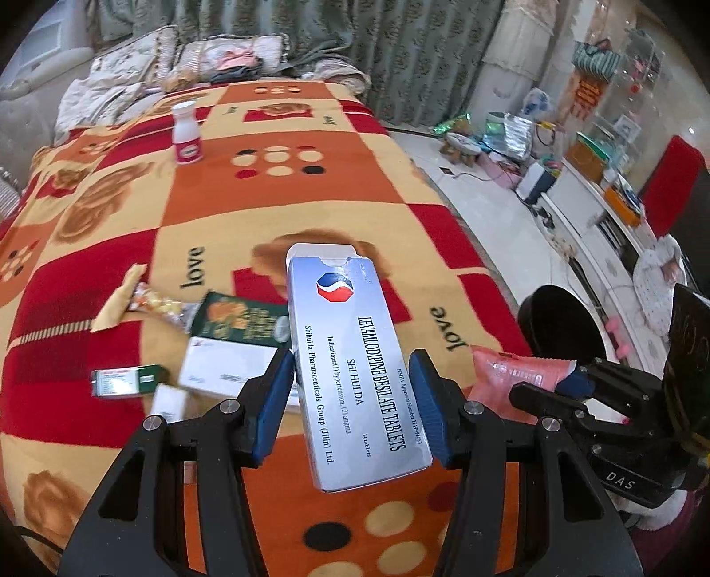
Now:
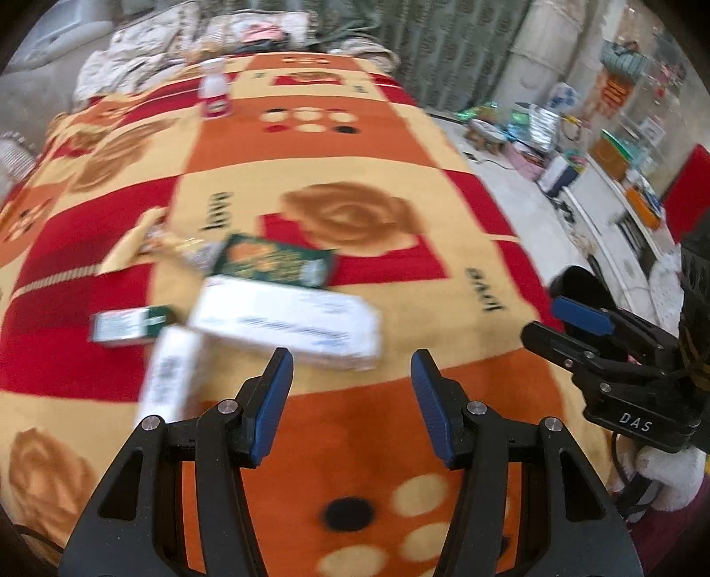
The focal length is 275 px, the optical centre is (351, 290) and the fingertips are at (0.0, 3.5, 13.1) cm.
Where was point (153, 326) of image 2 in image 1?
[145, 384]
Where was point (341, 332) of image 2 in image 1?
[312, 380]
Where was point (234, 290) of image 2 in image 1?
[213, 349]
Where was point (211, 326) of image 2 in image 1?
[197, 383]
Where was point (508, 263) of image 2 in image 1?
[474, 298]
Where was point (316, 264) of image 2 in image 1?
[286, 319]
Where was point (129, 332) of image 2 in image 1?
[125, 388]
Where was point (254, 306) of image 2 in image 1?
[232, 363]
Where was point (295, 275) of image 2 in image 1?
[268, 332]
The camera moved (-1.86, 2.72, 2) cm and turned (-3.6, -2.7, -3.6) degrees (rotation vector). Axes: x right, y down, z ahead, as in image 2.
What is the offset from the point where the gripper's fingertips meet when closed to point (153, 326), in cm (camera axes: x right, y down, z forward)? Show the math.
Match in image 1: (145, 384)
Lens distortion: too large to triangulate
Estimated depth ≈ 15.1 cm
Right of the camera ≈ -13.6 cm
Down from the camera ≈ 2.5 cm
From the fingertips = (right, down, depth) − fingertips = (-13.6, 2.5, 15.1) − (0.0, 3.5, 13.1) = (-13.6, -1.0, 2.0) cm
Between the fingers? no
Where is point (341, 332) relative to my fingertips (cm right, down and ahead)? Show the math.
Match in image 1: (312, 380)
Lens distortion: too large to triangulate
Estimated depth ≈ 17.2 cm
Right of the camera = (x − centre x) × depth / focal length = (341 − 351) × 17.2 / 275 = -0.6 cm
Down from the camera = (y − centre y) × depth / focal length = (332 − 290) × 17.2 / 275 = 2.6 cm
From the fingertips = (right, down, depth) − fingertips = (-0.6, 2.6, 17.2) − (0.0, 3.5, 13.1) = (-0.6, -0.9, 4.1) cm
Between the fingers? no
